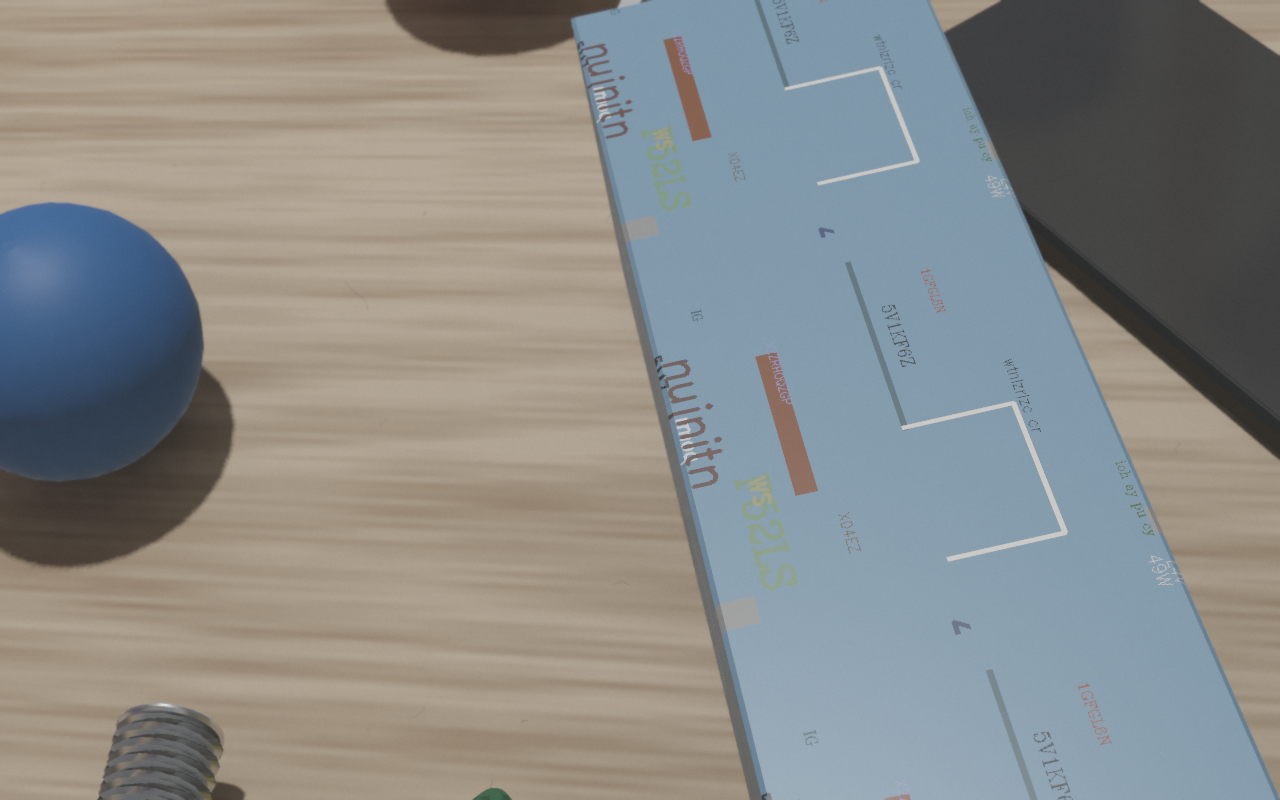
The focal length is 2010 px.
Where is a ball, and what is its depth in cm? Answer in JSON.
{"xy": [90, 342], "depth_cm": 38.4}
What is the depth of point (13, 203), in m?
0.482
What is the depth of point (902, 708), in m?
0.277
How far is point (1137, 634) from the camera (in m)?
0.280
